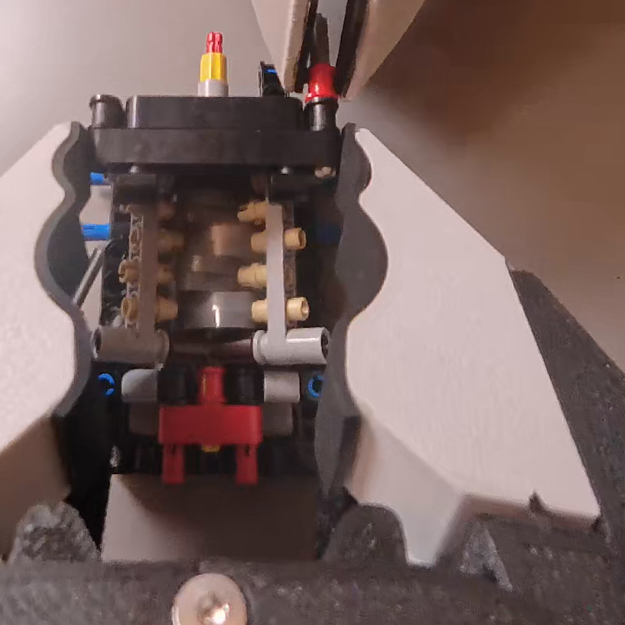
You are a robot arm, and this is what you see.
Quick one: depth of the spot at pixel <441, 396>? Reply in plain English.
The estimated depth of the spot at pixel <441, 396> from the camera is 8 centimetres.
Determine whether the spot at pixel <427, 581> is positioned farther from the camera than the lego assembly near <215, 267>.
nope
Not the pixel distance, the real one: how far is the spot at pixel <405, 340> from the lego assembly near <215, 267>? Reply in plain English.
The estimated distance from the lego assembly near <215, 267> to the spot at pixel <405, 340> is 7 centimetres.
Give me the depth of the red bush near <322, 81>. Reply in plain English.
The camera sees the red bush near <322, 81> at a depth of 13 centimetres.
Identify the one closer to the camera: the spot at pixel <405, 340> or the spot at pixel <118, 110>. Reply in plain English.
Comparing how far the spot at pixel <405, 340> and the spot at pixel <118, 110> are from the camera, the nearer is the spot at pixel <405, 340>.
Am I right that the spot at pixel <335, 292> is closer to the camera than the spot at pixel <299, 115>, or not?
nope
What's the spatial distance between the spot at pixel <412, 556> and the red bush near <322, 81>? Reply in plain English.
In the real scene, the spot at pixel <412, 556> and the red bush near <322, 81> are separated by 9 centimetres, point to point.
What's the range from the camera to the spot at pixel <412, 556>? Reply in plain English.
The spot at pixel <412, 556> has a depth from the camera of 8 centimetres.
